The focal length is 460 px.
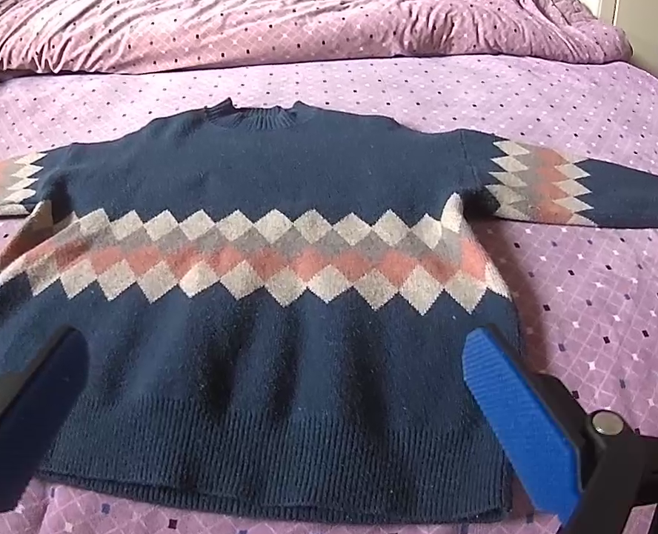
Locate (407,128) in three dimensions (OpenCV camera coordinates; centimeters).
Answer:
(12.2, -20.4, 65.7)

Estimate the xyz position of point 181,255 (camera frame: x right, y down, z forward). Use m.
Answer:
(-0.152, -0.010, 0.456)

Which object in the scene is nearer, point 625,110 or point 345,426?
point 345,426

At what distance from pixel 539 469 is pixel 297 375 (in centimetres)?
28.8

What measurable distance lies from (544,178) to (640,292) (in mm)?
223

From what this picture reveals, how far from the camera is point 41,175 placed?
1.834ft

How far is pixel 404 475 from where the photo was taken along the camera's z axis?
1.008 ft

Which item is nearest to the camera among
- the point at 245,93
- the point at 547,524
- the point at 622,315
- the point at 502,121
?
the point at 547,524

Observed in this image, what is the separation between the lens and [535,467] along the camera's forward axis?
0.278 feet

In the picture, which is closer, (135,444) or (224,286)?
(135,444)

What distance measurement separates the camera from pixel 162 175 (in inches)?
22.33

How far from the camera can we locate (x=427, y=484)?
0.987 ft

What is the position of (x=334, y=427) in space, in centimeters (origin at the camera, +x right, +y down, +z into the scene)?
(0.6, 11.7, 31.8)

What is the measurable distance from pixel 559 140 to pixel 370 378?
1.739 feet

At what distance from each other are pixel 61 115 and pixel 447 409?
0.822 m

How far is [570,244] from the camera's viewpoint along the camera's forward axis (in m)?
0.489

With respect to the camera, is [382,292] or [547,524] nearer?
[547,524]

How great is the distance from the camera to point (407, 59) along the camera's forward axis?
0.901 metres

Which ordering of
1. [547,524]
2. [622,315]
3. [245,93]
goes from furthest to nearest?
[245,93]
[622,315]
[547,524]

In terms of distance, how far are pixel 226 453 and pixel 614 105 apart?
34.73 inches

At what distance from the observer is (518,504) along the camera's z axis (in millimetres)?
289

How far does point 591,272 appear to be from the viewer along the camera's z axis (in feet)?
1.462

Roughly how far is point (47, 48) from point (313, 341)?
3.071 feet
